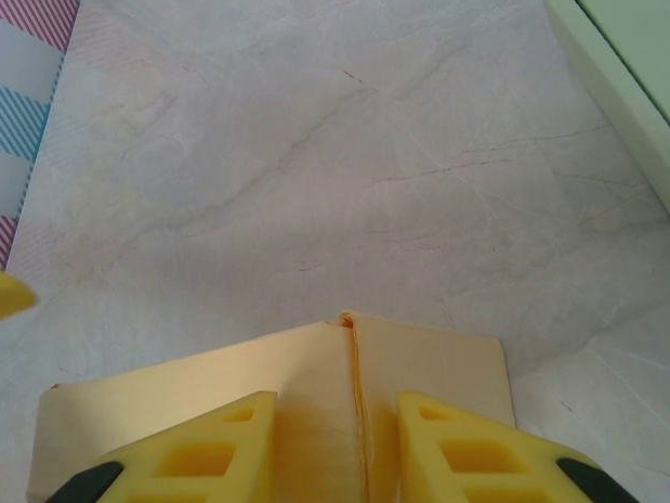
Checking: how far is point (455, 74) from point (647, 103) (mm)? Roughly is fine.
102 mm
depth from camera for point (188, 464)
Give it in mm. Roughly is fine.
71 mm
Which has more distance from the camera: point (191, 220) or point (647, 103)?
point (191, 220)
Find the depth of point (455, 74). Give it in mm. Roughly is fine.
204 mm
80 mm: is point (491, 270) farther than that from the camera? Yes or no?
yes
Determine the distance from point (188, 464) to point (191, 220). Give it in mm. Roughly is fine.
260 mm
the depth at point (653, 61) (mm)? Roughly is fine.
119 mm
